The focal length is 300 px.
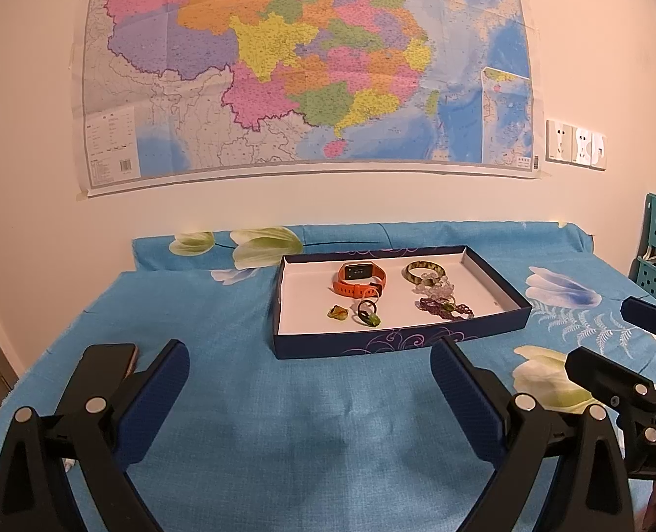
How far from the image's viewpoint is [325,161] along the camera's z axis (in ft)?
1.56

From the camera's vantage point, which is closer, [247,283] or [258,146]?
[247,283]

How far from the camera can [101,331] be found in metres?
0.30

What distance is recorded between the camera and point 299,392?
249 millimetres

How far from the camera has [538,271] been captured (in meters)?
0.42

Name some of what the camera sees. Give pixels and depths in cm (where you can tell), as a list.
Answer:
- orange watch [357,279]
- map [306,52]: 39.2 cm
- clear bead bracelet [434,288]
- purple bead bracelet [445,309]
- green stone [373,320]: 33.1 cm
- shallow dark blue box [399,337]: 28.5 cm

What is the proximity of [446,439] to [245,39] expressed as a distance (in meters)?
0.58

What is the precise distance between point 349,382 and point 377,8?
0.55 metres

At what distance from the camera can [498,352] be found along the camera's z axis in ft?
0.91

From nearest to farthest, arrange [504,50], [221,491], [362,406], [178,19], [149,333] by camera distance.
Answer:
[221,491], [362,406], [149,333], [178,19], [504,50]

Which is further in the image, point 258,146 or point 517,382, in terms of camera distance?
point 258,146

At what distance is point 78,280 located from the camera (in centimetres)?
53.2

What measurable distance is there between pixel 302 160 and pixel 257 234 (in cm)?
14.6

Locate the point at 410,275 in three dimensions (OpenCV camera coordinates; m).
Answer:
(0.116, 0.014, 0.416)

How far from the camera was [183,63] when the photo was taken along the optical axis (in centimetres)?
38.1

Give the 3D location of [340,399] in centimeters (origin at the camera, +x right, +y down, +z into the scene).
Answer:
(1.2, 11.5, 24.1)

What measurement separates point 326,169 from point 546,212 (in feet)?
1.62

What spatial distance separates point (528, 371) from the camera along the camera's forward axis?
9.64 inches
